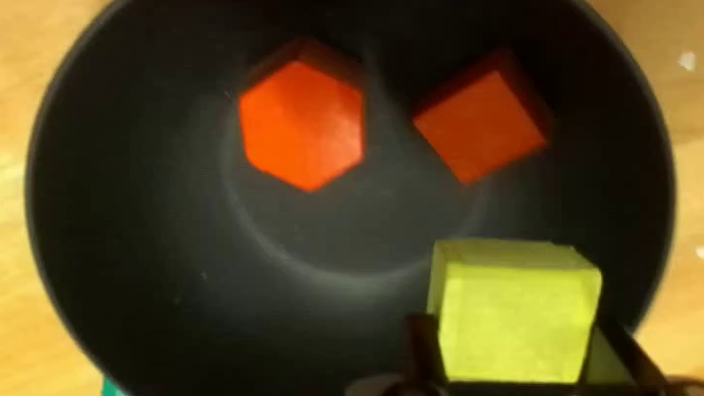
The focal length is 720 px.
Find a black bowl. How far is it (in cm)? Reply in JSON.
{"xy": [134, 210], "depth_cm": 23.0}
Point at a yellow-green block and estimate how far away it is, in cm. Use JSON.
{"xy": [517, 324], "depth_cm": 15.6}
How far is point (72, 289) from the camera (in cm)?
20.7
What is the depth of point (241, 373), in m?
0.253
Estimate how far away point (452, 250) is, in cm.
16.4
